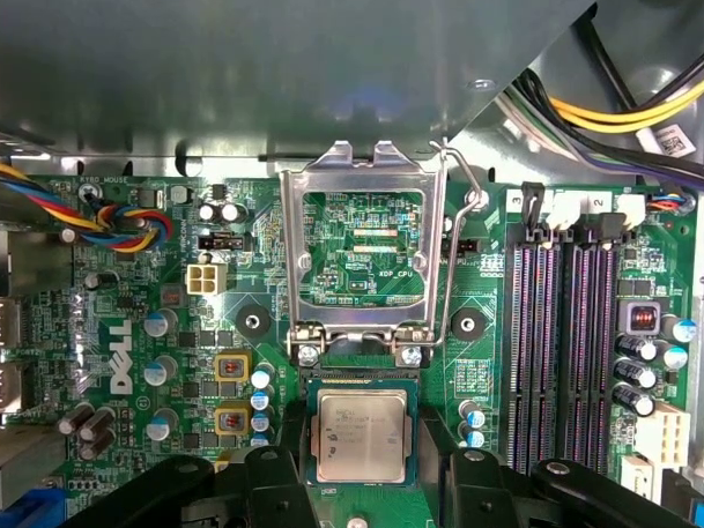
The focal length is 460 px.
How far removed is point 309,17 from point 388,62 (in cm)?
2.0

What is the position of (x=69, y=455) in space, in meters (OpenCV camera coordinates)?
(-0.100, 0.068, 0.157)

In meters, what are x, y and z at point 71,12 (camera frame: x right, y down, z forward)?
(-0.039, -0.035, 0.064)

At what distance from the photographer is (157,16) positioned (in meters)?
0.07

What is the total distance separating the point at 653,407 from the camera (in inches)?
5.95

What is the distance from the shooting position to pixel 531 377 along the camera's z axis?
0.16 metres

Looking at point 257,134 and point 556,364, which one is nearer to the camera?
point 257,134

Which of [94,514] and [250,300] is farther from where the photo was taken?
[250,300]

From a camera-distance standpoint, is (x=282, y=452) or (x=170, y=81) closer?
(x=170, y=81)

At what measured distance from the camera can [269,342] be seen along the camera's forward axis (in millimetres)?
159

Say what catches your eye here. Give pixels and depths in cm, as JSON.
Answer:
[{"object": "socket", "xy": [362, 373], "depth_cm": 15.6}, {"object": "cpu", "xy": [362, 434], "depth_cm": 15.2}]

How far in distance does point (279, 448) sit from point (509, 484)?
0.185 ft

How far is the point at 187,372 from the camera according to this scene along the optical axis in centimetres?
15.8

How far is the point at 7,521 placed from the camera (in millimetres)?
142

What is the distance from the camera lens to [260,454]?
113 mm

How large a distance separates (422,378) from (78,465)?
12.6 cm

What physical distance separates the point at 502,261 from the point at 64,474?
0.564ft

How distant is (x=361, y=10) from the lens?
6.3cm
